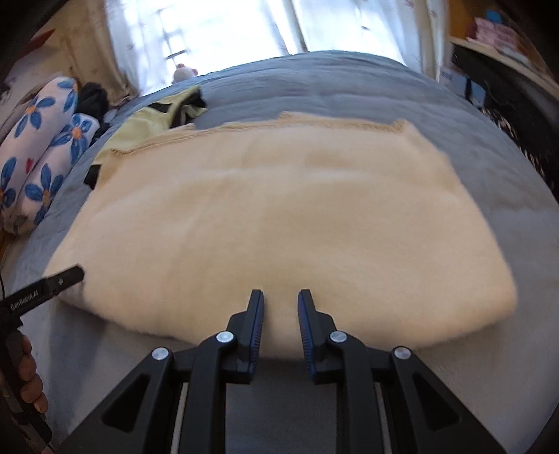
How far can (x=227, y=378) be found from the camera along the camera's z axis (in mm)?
66

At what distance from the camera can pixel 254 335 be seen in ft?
0.270

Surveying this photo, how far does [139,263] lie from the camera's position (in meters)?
0.155

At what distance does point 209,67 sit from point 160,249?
128.5 centimetres

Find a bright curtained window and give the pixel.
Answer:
(217, 31)

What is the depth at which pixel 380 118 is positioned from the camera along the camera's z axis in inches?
12.09

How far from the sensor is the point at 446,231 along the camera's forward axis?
137 millimetres

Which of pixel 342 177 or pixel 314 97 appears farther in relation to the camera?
pixel 314 97

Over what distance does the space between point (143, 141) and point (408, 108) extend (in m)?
0.538

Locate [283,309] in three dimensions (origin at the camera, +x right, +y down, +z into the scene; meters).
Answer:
(0.002, 0.040, 0.123)

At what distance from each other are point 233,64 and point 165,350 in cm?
132.5

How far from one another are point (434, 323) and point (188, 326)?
16.3 centimetres

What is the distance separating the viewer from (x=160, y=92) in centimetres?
76.6

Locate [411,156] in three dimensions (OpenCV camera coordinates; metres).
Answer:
(0.151, -0.098, 0.199)

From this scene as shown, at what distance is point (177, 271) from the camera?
0.476 ft

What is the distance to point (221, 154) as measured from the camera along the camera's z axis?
238 mm

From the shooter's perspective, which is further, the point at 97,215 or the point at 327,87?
the point at 327,87

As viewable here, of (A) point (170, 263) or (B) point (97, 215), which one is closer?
(A) point (170, 263)
